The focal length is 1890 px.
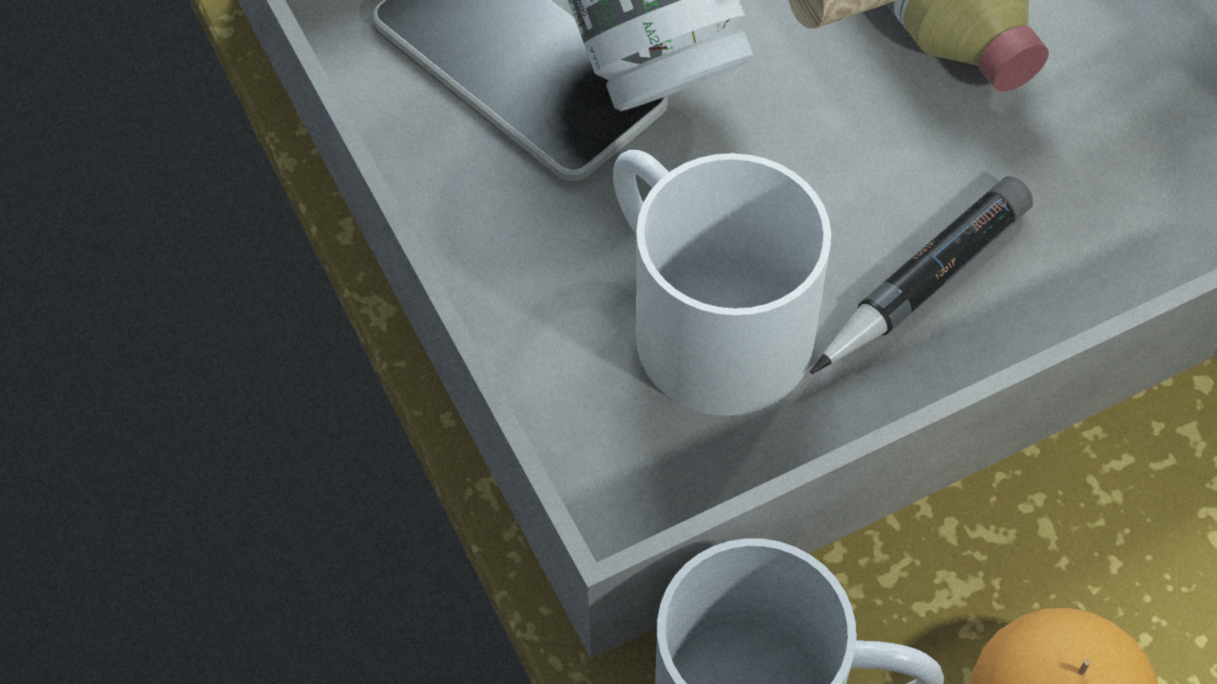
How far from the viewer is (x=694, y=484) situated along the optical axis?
2.656 ft

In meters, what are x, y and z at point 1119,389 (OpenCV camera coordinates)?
(0.221, 0.021, 0.818)

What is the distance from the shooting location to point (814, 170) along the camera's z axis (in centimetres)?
89.2

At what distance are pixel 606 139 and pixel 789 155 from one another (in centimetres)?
8.7

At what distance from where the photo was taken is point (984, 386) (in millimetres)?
750

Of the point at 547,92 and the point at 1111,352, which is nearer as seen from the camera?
the point at 1111,352

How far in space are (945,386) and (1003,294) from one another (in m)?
0.057

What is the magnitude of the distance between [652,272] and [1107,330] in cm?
18.5

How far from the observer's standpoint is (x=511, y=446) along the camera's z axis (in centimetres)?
73.9

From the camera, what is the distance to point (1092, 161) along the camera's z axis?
35.17 inches

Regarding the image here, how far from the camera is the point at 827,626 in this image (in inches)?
28.68

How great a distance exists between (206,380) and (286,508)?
0.553 feet

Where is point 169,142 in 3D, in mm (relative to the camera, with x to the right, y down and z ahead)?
(-472, -215, 2032)

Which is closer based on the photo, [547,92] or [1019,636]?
[1019,636]

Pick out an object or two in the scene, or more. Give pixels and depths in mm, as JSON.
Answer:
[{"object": "mug", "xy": [724, 260], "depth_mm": 859}, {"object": "marker", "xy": [931, 268], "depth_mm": 842}]

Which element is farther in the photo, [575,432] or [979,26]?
[979,26]

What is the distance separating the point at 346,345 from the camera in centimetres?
190.2

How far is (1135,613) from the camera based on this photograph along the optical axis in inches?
30.75
